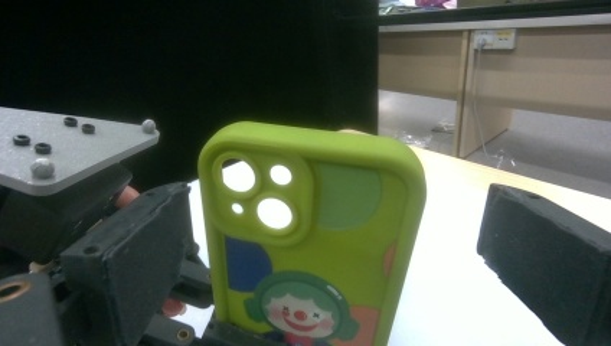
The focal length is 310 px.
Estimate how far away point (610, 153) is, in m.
1.59
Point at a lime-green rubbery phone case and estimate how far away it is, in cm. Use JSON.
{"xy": [314, 192], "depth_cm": 8.4}
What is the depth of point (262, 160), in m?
0.08
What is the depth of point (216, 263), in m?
0.11
